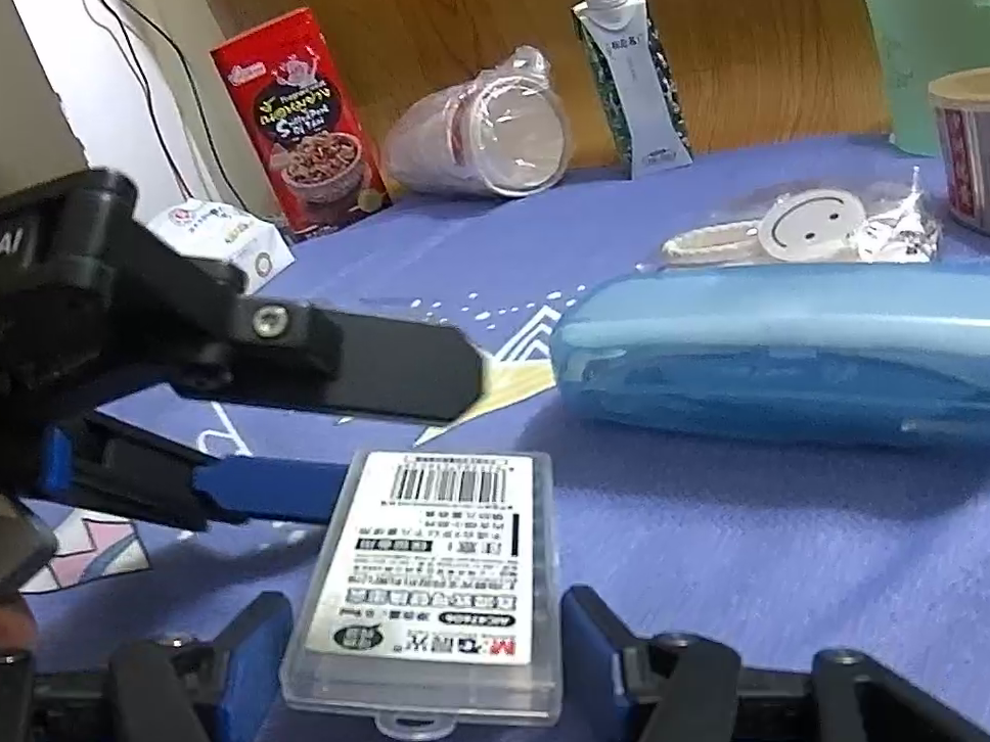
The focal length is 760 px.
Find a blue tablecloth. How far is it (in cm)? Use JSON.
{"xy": [954, 589], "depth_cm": 12.1}
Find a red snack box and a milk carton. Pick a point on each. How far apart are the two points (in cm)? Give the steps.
Red snack box: pixel (299, 118), depth ≈ 59.1 cm
Milk carton: pixel (633, 77), depth ≈ 44.3 cm
Difference across the image ≈ 24.2 cm
Depth difference = 59.1 - 44.3 = 14.8 cm
Total distance = √(difference across the image² + depth difference²) = √(24.2² + 14.8²) = 28.4 cm
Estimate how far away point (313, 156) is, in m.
0.611
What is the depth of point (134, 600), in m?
0.244
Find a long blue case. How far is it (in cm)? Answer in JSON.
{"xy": [811, 359], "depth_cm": 16.3}
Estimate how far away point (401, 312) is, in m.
0.383
